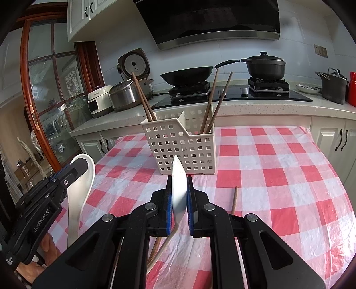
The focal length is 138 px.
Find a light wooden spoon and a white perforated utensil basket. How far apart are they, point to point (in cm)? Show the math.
Light wooden spoon: pixel (179, 187), depth ≈ 9.9 cm
White perforated utensil basket: pixel (180, 146), depth ≈ 29.0 cm
Offset in the image plane ≈ 3.0 cm
Depth offset = 29.0 − 9.9 = 19.1 cm
Total distance = √(offset in the image plane² + depth offset²) = √(3.0² + 19.1²) = 19.3 cm
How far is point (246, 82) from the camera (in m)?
0.85
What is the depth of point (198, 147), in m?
0.28
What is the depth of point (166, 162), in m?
0.33
